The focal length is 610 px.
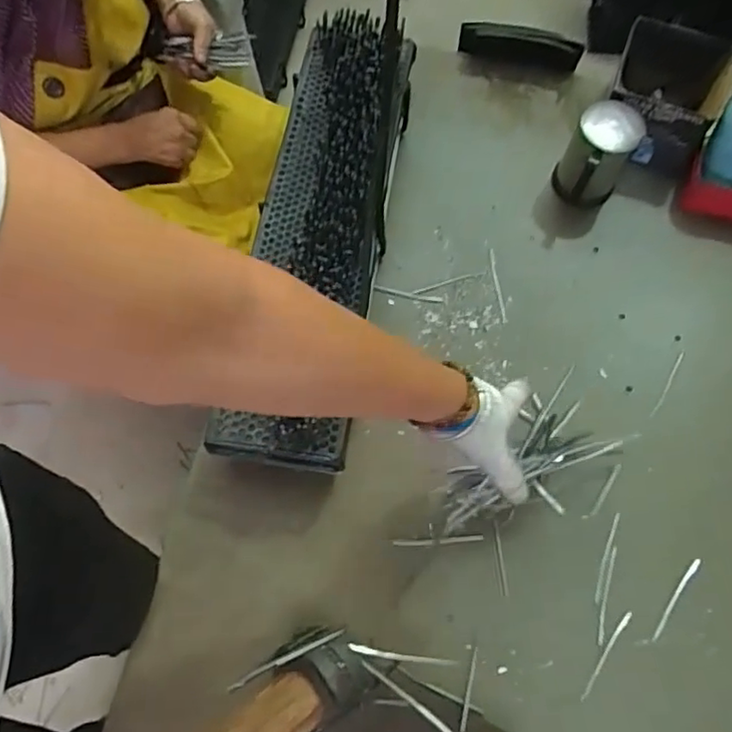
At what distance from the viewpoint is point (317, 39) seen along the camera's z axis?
856mm

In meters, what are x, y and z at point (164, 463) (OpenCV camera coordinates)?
(-0.432, 0.209, 1.314)

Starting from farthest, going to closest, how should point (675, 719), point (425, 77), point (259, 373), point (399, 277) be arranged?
1. point (425, 77)
2. point (399, 277)
3. point (675, 719)
4. point (259, 373)

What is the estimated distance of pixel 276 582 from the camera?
2.323 ft

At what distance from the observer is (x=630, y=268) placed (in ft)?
2.70

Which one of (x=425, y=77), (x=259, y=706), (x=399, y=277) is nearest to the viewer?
(x=259, y=706)

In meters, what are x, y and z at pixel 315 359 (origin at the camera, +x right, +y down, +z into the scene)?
(-0.028, -0.004, 0.337)

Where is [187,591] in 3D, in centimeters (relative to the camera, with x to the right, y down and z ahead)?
(-20.3, 25.7, 69.7)

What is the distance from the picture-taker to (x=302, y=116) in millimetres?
816

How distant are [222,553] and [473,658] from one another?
0.30 m

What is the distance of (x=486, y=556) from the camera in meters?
0.70

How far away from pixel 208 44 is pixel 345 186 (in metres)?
0.33

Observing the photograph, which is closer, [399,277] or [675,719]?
[675,719]

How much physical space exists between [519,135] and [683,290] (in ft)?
1.08

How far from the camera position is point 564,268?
0.83 metres

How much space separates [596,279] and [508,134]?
0.27m

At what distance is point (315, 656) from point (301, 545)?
0.25 m

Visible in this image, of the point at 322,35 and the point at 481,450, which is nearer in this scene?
the point at 481,450

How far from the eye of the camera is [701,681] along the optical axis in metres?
0.65

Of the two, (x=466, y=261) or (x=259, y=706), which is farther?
(x=466, y=261)

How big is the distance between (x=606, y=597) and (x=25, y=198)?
686 millimetres

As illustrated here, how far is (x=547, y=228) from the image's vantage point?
853 millimetres

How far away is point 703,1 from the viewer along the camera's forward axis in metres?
1.49
